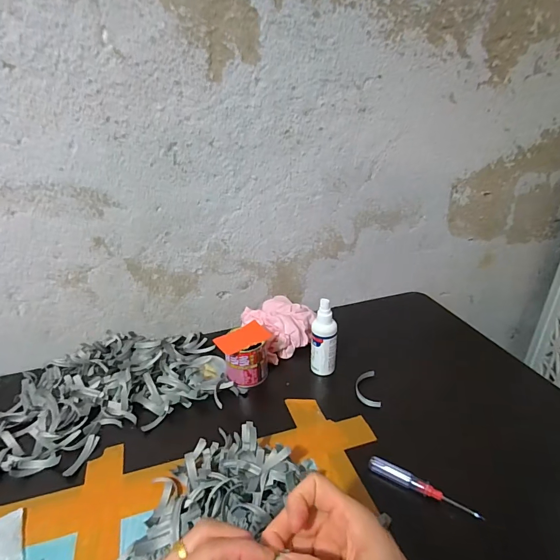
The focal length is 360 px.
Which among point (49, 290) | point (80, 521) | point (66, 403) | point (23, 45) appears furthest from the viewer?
point (49, 290)

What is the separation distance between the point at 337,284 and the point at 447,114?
0.38 m

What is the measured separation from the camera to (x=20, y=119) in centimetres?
46.2

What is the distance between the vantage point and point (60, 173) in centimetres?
50.3

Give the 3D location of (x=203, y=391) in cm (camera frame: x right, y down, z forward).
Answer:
(-11.3, 16.4, 52.8)

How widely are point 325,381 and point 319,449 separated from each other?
0.15m

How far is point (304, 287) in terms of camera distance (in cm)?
72.0

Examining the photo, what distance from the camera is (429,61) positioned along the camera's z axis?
601mm

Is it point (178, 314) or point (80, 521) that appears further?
point (178, 314)

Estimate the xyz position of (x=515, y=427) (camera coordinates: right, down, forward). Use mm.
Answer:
(406, 254, 618)

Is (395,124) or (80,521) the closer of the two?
(80,521)

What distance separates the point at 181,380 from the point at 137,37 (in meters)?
0.48

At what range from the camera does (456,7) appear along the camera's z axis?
22.63 inches

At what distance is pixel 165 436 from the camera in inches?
19.23

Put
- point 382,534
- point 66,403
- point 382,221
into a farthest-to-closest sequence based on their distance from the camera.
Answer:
point 382,221
point 66,403
point 382,534

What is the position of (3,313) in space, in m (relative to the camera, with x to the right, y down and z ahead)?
(-0.433, 0.053, 0.561)

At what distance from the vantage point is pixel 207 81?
515 millimetres

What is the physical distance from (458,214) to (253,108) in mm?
489

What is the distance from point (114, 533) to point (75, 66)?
0.55 m

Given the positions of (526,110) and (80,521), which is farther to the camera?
(526,110)

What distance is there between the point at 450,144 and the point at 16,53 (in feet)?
2.28

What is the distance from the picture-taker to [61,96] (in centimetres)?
46.7

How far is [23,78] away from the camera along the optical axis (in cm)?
44.8
